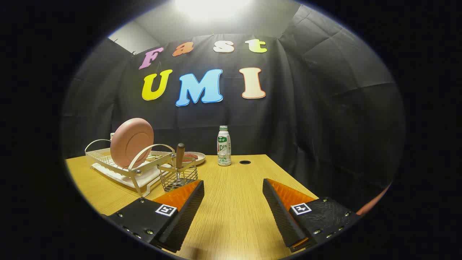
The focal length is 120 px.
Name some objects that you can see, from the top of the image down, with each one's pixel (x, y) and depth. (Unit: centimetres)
1. colorful foam letter: [209, 83]; 73.7 cm
2. colorful foam letter: [253, 90]; 73.8 cm
3. colorful foam letter: [147, 94]; 72.4 cm
4. white green bottle: [223, 140]; 49.7 cm
5. brown handled utensil: [181, 147]; 17.7 cm

